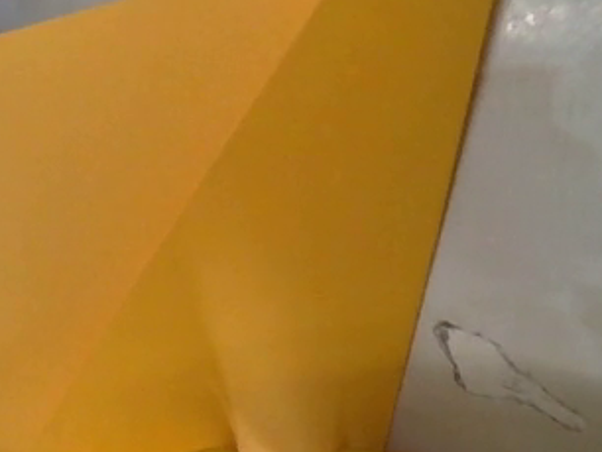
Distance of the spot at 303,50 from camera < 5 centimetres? Nope.
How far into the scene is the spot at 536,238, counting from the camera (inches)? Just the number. 2.8
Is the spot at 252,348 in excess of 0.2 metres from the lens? Nope.
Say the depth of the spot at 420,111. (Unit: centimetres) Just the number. 7.3
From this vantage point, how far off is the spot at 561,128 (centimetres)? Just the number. 6.7
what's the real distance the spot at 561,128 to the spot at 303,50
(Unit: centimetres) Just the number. 2.5
